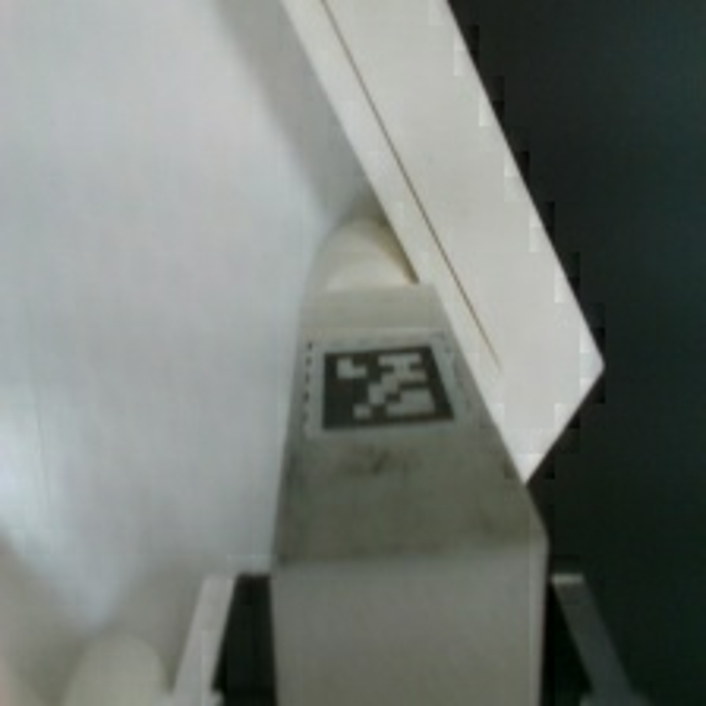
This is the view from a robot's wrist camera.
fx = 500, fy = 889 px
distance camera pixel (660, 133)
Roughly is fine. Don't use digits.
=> one hundred fifty-two millimetres
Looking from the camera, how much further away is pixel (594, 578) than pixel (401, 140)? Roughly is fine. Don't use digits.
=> sixty-four millimetres
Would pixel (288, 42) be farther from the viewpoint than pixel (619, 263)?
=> no
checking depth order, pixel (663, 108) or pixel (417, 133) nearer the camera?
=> pixel (417, 133)
